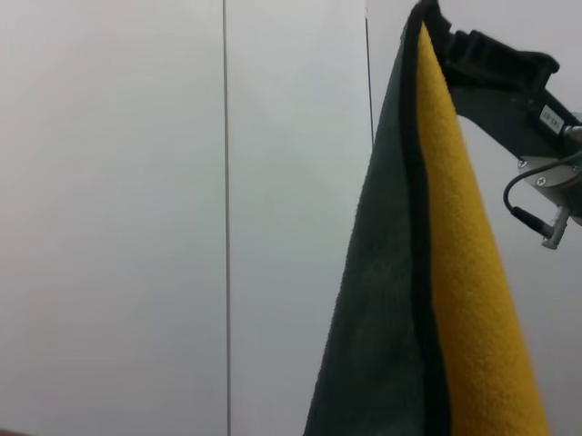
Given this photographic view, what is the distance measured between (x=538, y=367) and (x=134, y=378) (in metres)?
0.57

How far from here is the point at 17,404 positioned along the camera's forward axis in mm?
452

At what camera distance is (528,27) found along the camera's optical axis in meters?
0.82

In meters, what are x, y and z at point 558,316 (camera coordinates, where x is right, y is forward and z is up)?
(0.383, 0.784, -0.135)

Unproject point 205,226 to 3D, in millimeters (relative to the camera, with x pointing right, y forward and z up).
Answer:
(-88, 609, -7)

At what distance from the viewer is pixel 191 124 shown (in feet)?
2.00

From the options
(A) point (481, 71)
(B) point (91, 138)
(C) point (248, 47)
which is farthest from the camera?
(C) point (248, 47)

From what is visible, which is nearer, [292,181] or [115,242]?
[115,242]

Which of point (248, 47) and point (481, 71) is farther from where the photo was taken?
point (248, 47)

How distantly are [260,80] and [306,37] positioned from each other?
13.4cm

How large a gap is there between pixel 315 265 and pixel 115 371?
32.1cm

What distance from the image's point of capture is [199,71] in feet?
2.06

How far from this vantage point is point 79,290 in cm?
49.4

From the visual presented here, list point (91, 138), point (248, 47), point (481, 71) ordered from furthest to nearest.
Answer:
point (248, 47), point (91, 138), point (481, 71)

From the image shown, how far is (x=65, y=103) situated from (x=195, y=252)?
196 mm

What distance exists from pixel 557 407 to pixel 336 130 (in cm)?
49.9

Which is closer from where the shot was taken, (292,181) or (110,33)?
(110,33)

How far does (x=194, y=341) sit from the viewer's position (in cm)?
58.1

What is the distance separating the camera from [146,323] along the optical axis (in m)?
0.54

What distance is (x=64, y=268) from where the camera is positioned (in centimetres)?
48.6

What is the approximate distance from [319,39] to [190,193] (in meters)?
0.36

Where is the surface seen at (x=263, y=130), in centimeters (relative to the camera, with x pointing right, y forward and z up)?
(-2.7, 70.3, 11.5)

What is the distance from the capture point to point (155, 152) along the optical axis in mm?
570
